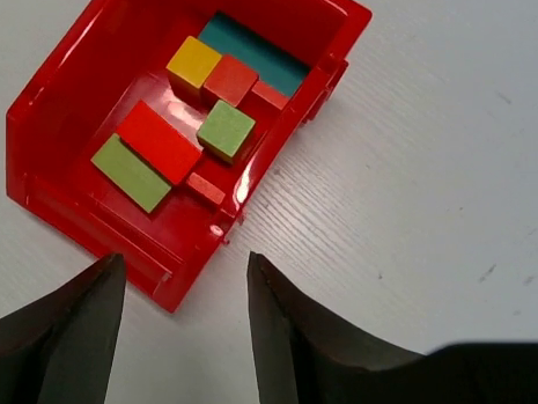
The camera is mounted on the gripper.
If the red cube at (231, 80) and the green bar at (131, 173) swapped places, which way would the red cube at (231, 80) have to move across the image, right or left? left
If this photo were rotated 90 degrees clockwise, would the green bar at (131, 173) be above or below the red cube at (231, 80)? above
